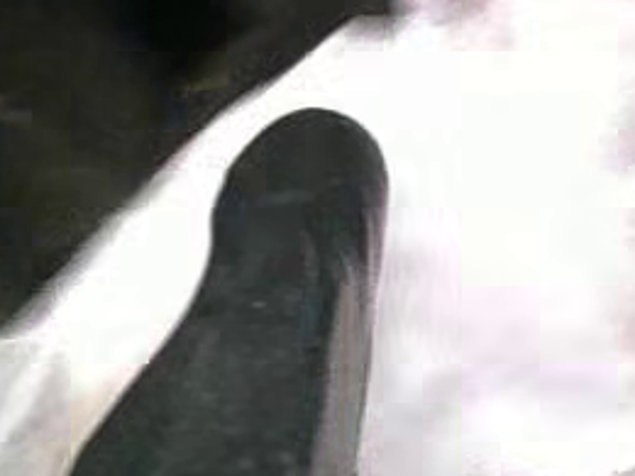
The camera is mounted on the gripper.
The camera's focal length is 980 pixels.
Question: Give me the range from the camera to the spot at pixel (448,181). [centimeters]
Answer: It's 90 cm away.

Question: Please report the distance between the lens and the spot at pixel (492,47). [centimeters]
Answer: Around 95 cm.

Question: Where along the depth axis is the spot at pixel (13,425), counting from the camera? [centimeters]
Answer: Roughly 82 cm.

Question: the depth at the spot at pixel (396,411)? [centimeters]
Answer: Close to 82 cm.

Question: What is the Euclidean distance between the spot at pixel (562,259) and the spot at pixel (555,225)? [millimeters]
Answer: Roughly 34 mm.

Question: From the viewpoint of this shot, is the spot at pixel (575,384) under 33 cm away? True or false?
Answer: False

